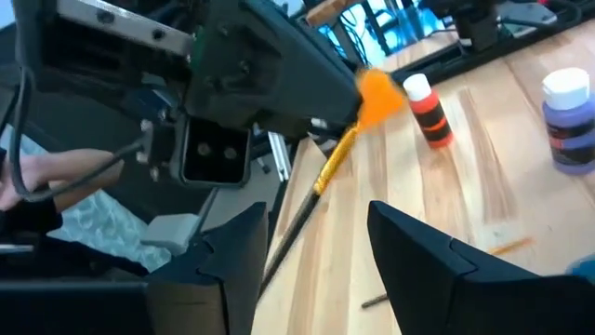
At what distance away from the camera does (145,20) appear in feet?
0.41

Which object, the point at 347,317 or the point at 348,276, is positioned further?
the point at 348,276

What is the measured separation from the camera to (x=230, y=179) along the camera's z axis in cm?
18.6

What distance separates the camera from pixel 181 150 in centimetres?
17.1

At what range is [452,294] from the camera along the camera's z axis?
0.199 ft

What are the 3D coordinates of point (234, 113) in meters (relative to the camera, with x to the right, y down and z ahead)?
(-0.029, -0.025, 0.146)

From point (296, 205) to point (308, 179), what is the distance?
0.06 m

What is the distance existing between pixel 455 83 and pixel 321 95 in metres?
0.44

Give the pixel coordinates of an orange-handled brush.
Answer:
[330, 167]

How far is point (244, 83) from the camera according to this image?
0.14m

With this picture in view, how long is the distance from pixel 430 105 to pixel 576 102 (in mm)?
142

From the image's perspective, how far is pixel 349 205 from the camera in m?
0.42

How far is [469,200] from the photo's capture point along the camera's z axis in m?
0.32

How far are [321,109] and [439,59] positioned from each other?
1.600 feet

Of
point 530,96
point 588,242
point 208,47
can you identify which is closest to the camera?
point 208,47

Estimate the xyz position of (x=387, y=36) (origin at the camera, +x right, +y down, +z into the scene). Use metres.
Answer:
(0.802, -1.119, 2.642)

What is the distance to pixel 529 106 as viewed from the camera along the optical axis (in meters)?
0.36
